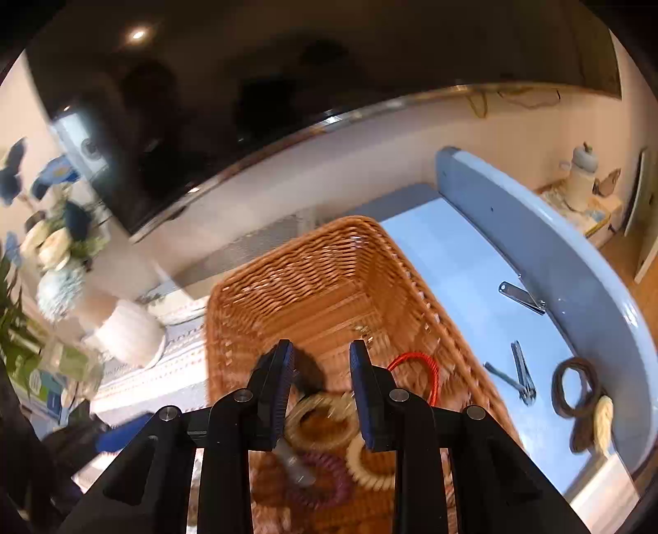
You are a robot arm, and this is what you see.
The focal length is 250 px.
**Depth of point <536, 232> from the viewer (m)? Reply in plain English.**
Its depth is about 0.164 m.

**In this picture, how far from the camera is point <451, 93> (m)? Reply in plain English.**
About 0.170 m from the camera.

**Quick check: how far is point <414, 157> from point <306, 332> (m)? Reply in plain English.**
Around 0.286 m, point to point.

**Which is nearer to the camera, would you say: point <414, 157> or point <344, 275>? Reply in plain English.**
Point <344, 275>.

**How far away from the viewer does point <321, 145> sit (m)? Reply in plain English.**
Maybe 0.293 m.

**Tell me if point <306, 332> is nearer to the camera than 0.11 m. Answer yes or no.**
No

